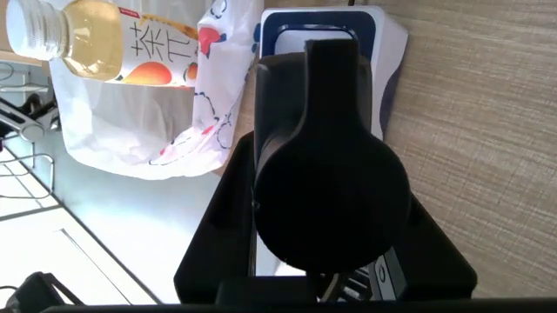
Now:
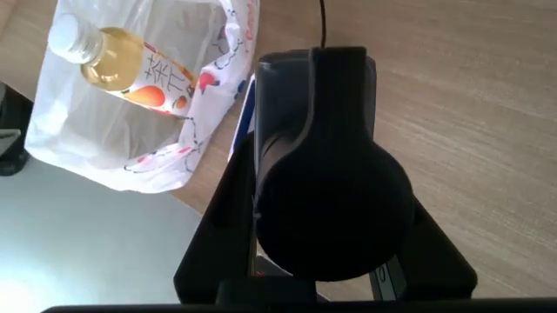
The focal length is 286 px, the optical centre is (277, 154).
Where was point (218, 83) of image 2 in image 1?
[223, 37]
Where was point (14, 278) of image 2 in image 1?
[141, 232]
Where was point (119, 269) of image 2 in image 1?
hidden
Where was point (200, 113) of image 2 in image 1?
[212, 82]
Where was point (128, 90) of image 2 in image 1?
[121, 76]
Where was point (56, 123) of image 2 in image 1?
[84, 122]
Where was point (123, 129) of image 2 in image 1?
[155, 111]
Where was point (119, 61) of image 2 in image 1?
[95, 42]
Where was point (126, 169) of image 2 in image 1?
[151, 163]
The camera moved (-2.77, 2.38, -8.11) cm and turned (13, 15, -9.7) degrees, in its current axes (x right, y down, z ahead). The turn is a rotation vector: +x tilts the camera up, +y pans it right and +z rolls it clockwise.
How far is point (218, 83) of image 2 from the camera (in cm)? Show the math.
Match in image 1: (223, 37)
Lens distortion: small
Corrected for the turn = (223, 37) rotated by (-13, -15, 9.7) degrees = (163, 88)
Shift in x = 163 - 218 = -55 px
Pixels from centre = 163 - 277 = -114 px
Depth = (focal length * move right - pixels from centre * move ahead) / shift = (286 * (-2.77) - (-114) * (-8.11)) / (-55) = (-792.22 - 924.54) / (-55) = -1716.76 / (-55) = 31.2 cm
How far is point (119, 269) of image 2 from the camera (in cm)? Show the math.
Match in image 1: hidden, so can't triangulate
Depth ≈ 122.8 cm
